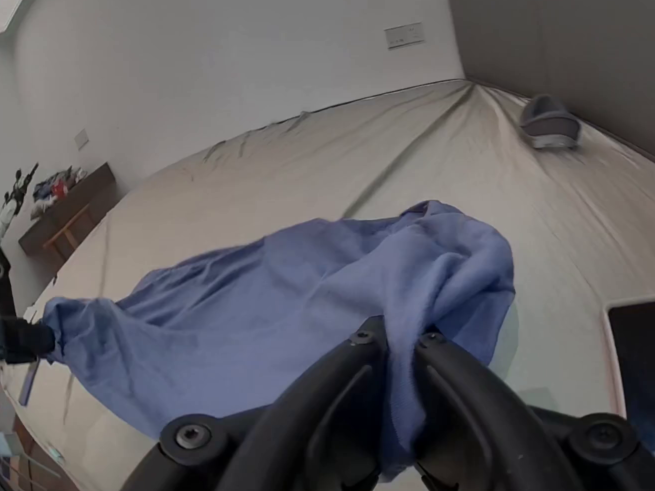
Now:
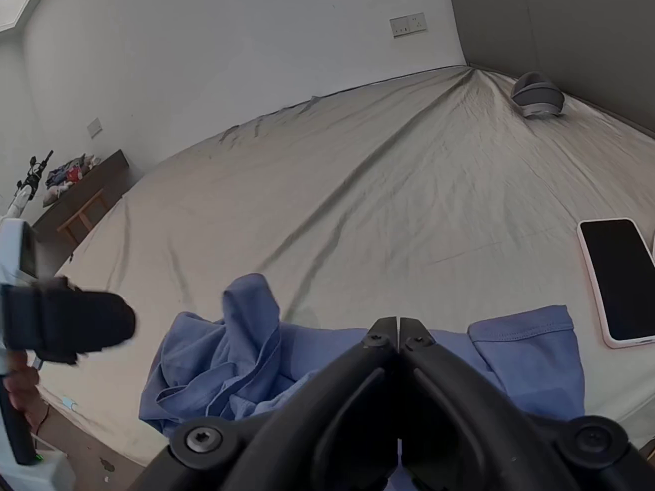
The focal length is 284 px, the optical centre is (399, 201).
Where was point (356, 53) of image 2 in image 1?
[349, 66]
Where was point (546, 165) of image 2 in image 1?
[565, 218]
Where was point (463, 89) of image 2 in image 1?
[463, 109]
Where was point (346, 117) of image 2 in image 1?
[336, 140]
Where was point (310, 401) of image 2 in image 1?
on the gripper
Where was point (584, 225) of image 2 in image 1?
[611, 311]
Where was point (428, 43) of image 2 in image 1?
[425, 55]
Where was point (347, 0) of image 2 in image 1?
[340, 9]
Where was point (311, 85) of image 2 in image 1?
[301, 99]
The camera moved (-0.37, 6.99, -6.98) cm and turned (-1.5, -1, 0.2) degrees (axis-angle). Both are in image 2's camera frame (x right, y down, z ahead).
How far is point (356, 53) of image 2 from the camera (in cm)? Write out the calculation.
Match in image 1: (349, 66)
Lens distortion: too large to triangulate
Depth ~ 131.3 cm
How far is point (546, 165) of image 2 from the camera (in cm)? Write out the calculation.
Match in image 1: (565, 218)
Lens distortion: too large to triangulate
Depth ~ 40.5 cm
